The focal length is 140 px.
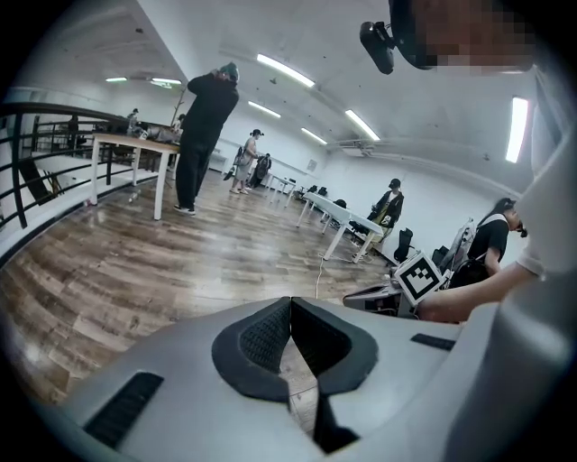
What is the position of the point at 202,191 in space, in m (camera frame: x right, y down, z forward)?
(-1.759, -0.775, 2.442)

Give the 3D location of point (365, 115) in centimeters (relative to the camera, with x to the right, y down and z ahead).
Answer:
(223.3, -336.3, 296.8)

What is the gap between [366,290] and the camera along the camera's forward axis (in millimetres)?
265

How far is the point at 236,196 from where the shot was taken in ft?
10.31

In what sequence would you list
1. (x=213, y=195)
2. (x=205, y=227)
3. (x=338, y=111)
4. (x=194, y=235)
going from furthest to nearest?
(x=338, y=111) → (x=213, y=195) → (x=205, y=227) → (x=194, y=235)

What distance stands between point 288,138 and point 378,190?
14.431ft

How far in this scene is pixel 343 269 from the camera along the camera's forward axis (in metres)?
1.86

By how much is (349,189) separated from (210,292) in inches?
214.76

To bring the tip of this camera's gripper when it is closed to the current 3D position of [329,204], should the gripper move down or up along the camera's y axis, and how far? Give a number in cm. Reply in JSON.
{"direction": "up", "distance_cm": 44.5}

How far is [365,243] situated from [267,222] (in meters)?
1.72

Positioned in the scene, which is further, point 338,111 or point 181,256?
point 338,111

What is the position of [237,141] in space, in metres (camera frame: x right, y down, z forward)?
(-2.261, -3.896, 5.158)

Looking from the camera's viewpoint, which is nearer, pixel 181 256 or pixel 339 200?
pixel 181 256

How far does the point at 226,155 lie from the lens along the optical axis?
5.36m

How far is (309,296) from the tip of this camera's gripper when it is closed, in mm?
1153

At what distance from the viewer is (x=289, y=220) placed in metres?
3.06

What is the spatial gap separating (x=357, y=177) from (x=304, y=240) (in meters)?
4.04

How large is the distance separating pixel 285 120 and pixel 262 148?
63.39 inches

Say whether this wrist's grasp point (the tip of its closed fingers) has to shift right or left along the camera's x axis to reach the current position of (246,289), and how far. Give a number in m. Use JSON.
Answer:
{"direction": "left", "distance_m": 0.320}

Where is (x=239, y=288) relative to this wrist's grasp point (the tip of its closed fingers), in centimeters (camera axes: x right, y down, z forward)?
(-36.7, 36.9, 79.8)

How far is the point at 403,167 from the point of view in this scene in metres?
3.21

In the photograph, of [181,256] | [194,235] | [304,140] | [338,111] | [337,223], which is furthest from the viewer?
[304,140]

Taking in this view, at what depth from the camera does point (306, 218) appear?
3976 mm

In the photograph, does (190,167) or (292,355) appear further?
(190,167)

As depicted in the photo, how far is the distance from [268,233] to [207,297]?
51.78 inches

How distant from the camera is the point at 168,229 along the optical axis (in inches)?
42.10

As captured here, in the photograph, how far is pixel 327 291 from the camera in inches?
49.82
